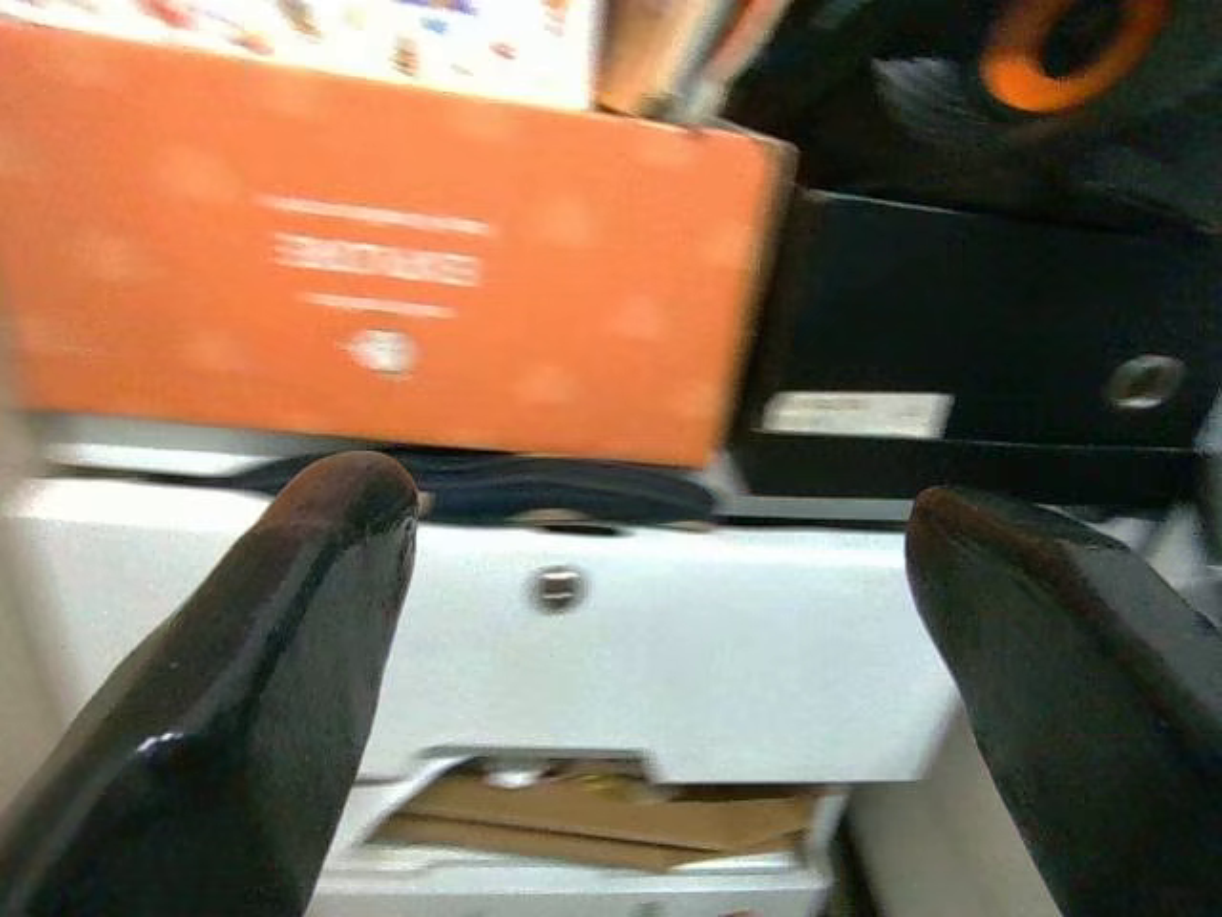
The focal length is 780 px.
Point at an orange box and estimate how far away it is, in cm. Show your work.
Pixel: (361, 285)
Opposite edges: (344, 434), (396, 90)
Apparent size = sqrt((396 - 344)^2 + (434 - 90)^2) = 348 px
Real size: about 13.4 cm
Distance from the camera = focal length * real size / apparent size = 780 * 13.4 / 348 = 30.0 cm
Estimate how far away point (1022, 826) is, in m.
0.078
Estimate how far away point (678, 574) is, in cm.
34.4
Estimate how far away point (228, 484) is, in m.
0.330
